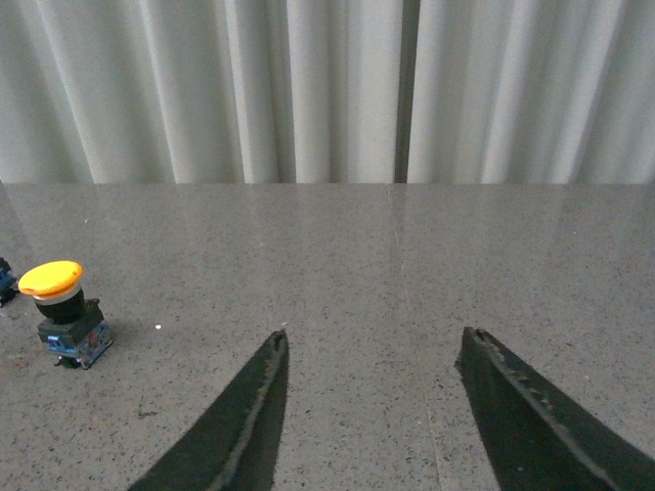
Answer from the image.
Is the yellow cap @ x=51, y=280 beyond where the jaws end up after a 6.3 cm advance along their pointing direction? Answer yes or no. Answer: yes
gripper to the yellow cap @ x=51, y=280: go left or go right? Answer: left
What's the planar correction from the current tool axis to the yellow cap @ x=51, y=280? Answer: 19.6 cm to the left, 8.6 cm down
